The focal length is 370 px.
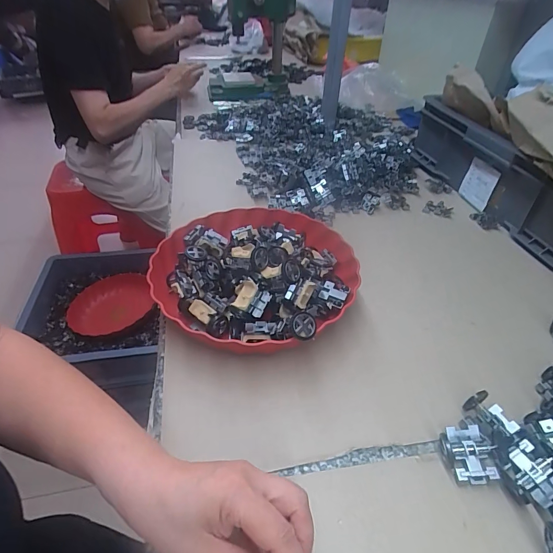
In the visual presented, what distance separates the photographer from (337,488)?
304 mm

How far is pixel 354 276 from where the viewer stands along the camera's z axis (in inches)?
17.34

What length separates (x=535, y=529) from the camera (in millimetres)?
288

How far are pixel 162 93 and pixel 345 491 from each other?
114.1 cm

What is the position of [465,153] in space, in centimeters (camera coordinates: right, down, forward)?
(33.2, -21.5, 64.8)

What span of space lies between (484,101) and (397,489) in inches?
22.89

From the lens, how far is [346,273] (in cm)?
45.6

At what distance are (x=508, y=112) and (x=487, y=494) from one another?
516 mm

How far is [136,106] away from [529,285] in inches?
42.87

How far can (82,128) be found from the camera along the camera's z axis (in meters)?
1.14

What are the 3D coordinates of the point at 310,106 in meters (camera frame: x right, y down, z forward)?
(0.099, -0.492, 1.070)

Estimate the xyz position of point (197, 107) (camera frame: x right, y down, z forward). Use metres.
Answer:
(-0.257, -0.548, 1.202)

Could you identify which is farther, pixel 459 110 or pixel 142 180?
pixel 142 180

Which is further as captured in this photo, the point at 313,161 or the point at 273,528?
the point at 313,161

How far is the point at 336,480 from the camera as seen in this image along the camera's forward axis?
309 millimetres

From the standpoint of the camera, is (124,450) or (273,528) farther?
(124,450)

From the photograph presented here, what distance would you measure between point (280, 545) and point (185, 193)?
99.0 centimetres

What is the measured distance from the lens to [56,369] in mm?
314

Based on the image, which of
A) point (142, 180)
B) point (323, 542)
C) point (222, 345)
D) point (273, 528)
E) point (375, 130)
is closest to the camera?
point (273, 528)

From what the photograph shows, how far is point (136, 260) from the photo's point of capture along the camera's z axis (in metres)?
1.18

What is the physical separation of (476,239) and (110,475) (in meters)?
0.58

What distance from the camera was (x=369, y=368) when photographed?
396 mm

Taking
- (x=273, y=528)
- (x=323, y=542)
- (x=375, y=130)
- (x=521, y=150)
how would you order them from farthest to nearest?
(x=375, y=130)
(x=521, y=150)
(x=323, y=542)
(x=273, y=528)
